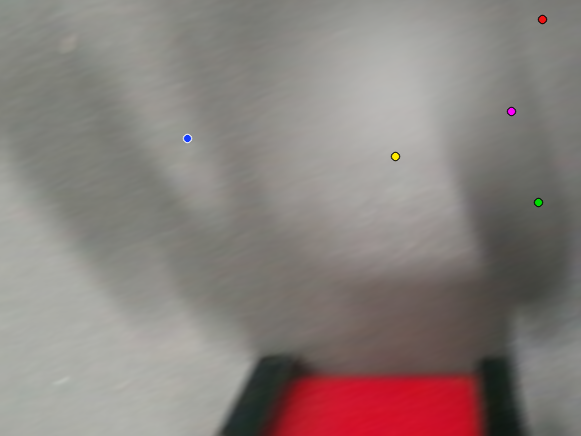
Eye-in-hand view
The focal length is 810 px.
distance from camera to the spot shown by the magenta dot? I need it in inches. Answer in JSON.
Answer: {"result_in": 5.2}
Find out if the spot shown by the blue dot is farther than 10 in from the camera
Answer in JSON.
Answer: {"result": false}
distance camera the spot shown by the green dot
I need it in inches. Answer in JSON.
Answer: {"result_in": 5.4}
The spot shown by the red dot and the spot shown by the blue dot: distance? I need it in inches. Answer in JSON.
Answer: {"result_in": 2.5}
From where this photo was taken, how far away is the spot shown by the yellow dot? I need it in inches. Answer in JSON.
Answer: {"result_in": 5.4}
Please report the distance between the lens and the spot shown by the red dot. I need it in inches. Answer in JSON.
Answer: {"result_in": 4.9}
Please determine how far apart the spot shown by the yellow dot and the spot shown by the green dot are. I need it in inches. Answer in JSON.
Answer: {"result_in": 1.1}
